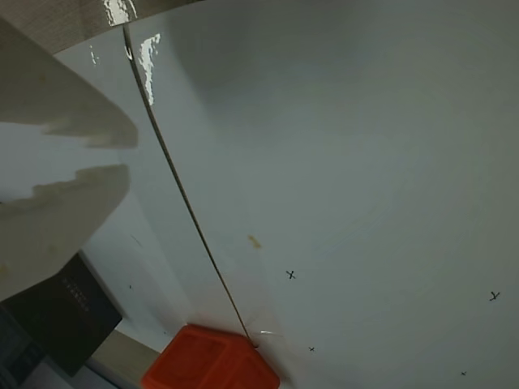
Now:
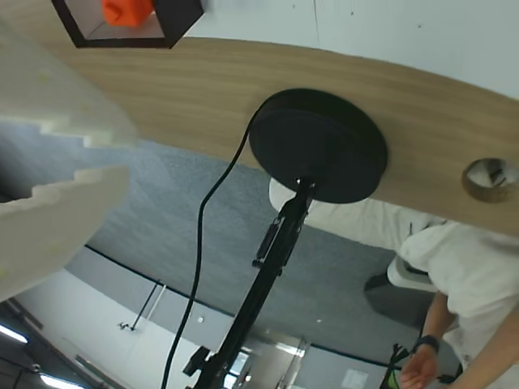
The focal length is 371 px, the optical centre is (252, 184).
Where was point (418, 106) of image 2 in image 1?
out of view
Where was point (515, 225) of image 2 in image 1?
out of view
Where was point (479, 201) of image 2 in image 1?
out of view
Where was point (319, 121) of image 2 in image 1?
out of view
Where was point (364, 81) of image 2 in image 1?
out of view
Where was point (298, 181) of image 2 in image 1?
out of view
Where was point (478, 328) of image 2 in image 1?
out of view
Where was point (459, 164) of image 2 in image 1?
out of view
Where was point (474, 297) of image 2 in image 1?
out of view
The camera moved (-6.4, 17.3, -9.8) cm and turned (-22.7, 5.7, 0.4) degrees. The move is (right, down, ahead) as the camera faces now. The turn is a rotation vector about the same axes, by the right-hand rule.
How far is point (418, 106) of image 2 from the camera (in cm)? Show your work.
In image 1: out of view, so can't triangulate
Estimated depth ≈ 33.0 cm
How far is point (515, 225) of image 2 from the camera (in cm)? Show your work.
In image 1: out of view, so can't triangulate
Estimated depth ≈ 39.2 cm
